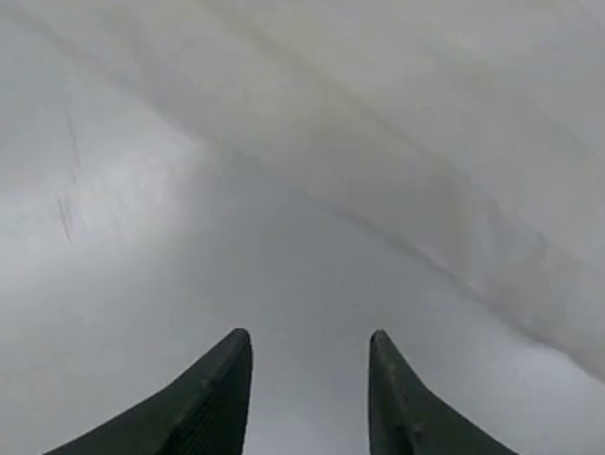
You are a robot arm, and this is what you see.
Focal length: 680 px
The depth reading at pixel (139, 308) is twenty-eight centimetres.
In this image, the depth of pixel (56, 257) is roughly twenty-eight centimetres.
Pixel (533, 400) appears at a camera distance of thirty-one centimetres.
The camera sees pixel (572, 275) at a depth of thirty-one centimetres.
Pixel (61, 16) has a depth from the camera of twenty-seven centimetres.
